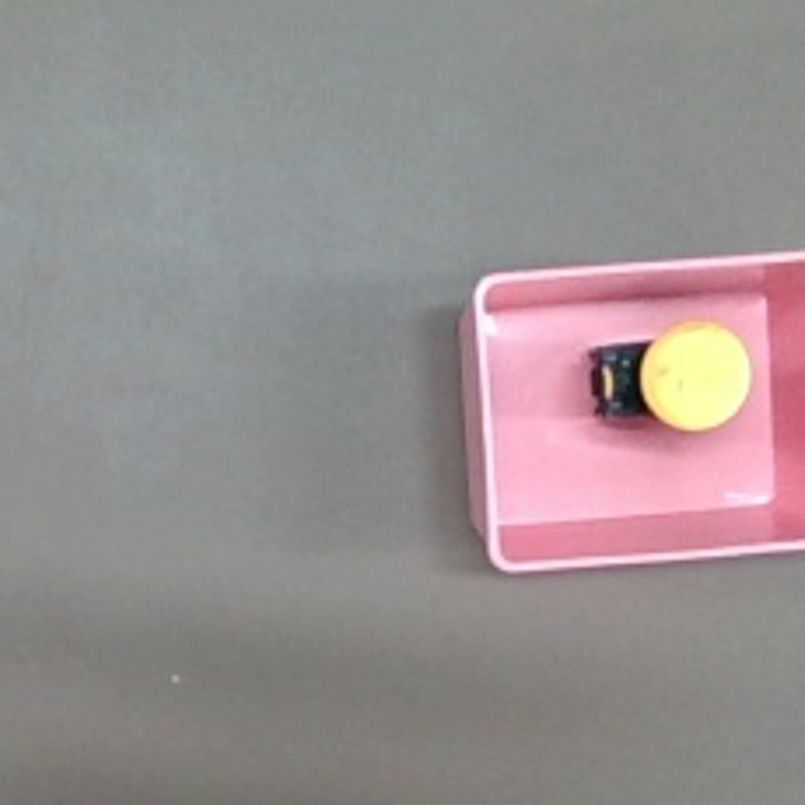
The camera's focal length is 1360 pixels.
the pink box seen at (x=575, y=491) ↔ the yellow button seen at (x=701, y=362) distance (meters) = 0.098
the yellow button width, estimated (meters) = 0.039
